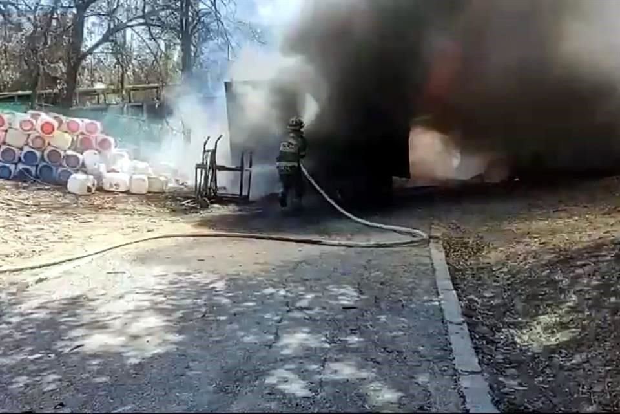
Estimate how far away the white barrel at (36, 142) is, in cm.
1322.7
